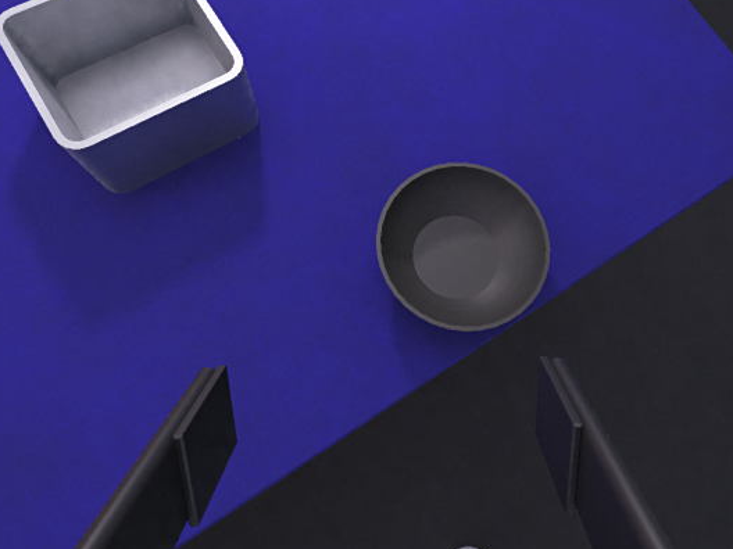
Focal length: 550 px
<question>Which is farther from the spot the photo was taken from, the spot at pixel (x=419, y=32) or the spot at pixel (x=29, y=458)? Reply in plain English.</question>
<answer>The spot at pixel (x=419, y=32) is deeper.</answer>
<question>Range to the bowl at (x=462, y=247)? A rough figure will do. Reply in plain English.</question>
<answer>I'd estimate 41 centimetres.</answer>
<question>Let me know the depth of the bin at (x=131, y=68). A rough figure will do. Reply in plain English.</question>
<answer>Depth: 44 centimetres.</answer>
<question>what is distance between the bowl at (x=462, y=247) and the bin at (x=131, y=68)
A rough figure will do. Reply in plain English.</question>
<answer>About 29 centimetres apart.</answer>
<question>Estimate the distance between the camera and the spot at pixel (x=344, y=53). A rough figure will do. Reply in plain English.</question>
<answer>The depth is 46 centimetres.</answer>
